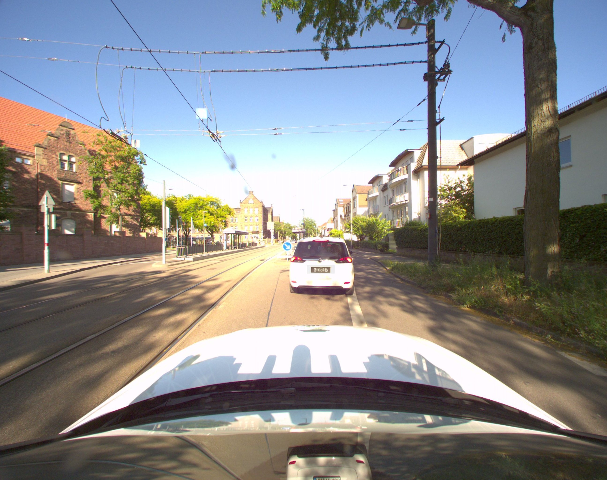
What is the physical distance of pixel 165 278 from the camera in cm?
978

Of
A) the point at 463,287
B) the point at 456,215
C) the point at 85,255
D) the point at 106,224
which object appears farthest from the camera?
the point at 106,224

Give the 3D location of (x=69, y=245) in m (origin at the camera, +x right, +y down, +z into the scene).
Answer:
(-19.62, 0.57, 18.74)

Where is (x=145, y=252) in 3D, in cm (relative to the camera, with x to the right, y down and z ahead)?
(-2121, 178, 2975)

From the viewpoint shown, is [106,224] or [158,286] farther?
[106,224]

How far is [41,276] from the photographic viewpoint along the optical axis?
10308mm

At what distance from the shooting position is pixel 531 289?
454 cm

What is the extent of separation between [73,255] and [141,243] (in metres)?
10.1

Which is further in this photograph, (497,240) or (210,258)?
(210,258)

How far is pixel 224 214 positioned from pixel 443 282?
186 feet

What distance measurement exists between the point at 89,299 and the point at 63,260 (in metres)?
17.6

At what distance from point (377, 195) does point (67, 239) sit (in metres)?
35.6

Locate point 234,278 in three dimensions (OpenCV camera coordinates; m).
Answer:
(-3.03, 1.62, 9.37)

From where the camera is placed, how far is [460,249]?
11671mm

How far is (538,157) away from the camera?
4537 mm

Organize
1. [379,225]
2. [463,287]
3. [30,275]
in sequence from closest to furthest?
1. [463,287]
2. [30,275]
3. [379,225]

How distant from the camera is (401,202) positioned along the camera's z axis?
26.4 m

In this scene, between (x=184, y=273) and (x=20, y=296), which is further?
(x=184, y=273)

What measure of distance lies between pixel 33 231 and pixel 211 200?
39.2 m

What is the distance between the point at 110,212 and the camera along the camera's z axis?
104 feet

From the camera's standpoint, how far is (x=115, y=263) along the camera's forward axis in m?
17.1

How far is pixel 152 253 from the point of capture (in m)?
28.8

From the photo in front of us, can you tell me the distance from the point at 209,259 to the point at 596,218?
21379mm
